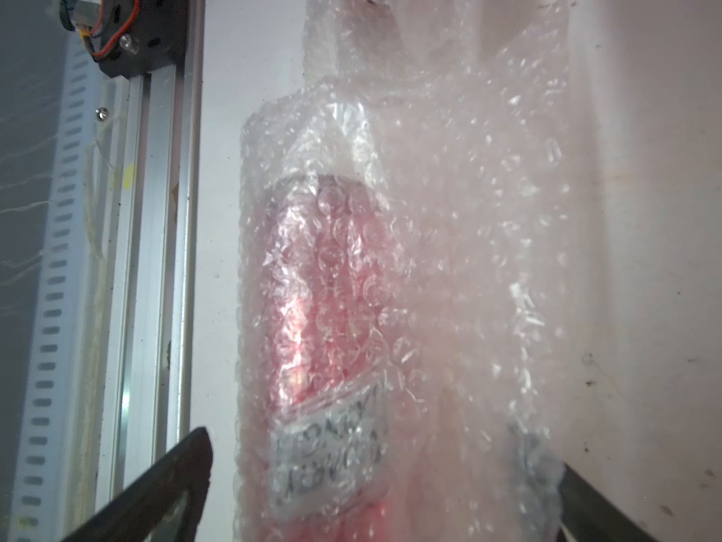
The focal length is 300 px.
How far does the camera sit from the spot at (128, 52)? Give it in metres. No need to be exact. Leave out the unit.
0.22
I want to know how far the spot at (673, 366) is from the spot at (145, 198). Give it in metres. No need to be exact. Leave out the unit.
0.30
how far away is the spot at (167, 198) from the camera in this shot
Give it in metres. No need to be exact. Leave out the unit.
0.20
